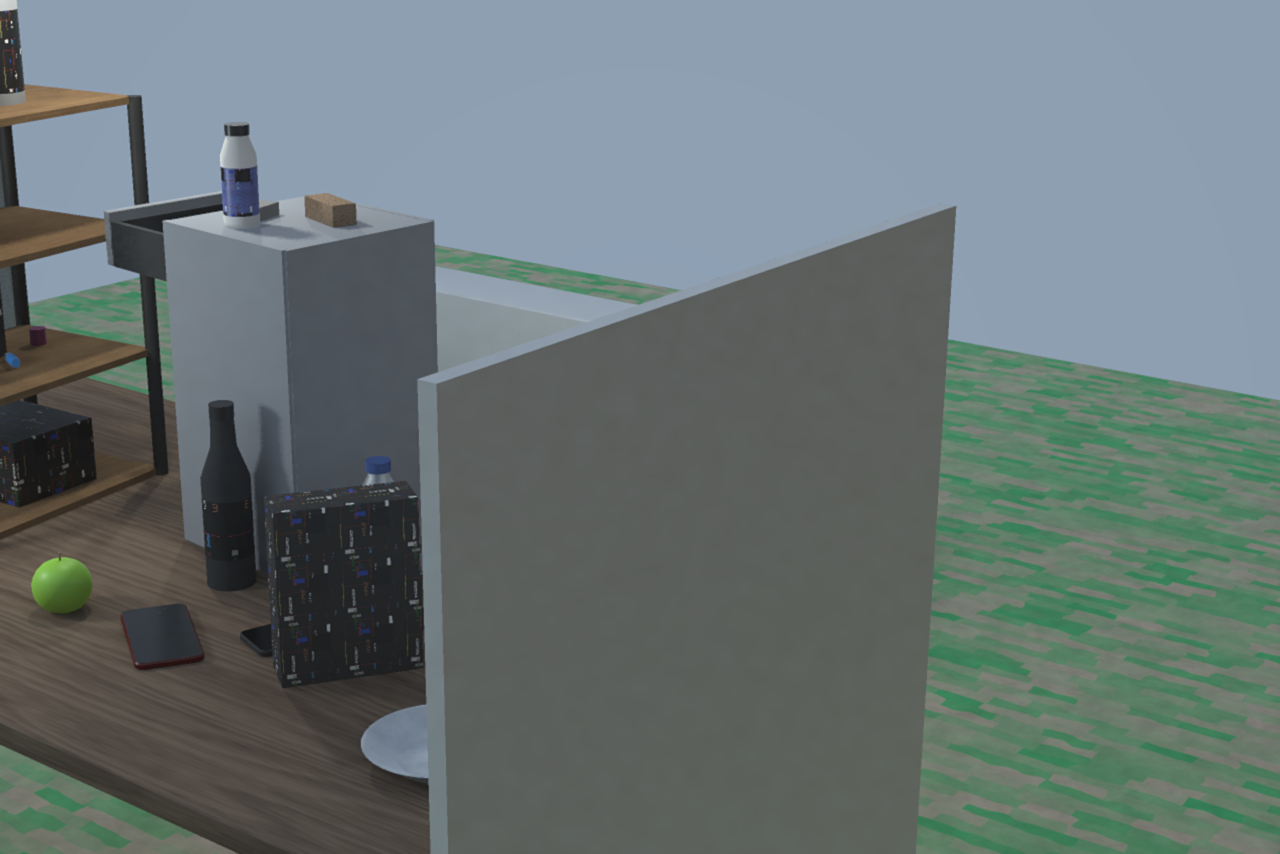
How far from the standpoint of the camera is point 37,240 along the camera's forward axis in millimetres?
2507

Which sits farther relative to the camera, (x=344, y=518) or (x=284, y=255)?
(x=284, y=255)

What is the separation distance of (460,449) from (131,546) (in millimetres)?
1081

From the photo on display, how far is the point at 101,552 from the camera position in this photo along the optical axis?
2432 mm

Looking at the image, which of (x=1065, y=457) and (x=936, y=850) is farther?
(x=1065, y=457)

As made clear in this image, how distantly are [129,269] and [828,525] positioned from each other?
999mm

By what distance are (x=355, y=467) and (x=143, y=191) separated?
543 mm

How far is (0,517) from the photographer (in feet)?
8.264

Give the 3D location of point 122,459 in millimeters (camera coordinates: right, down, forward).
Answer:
(-748, 47, 2744)

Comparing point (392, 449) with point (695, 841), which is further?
point (392, 449)

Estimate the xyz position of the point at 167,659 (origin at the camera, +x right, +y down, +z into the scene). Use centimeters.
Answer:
(-52.6, 25.9, 211.3)

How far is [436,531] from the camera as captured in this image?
4.963ft

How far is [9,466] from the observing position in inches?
100.03

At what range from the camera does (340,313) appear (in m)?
2.282

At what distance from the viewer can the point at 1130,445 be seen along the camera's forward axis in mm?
5778

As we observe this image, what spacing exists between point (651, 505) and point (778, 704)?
382 millimetres

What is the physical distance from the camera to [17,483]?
254.3 cm
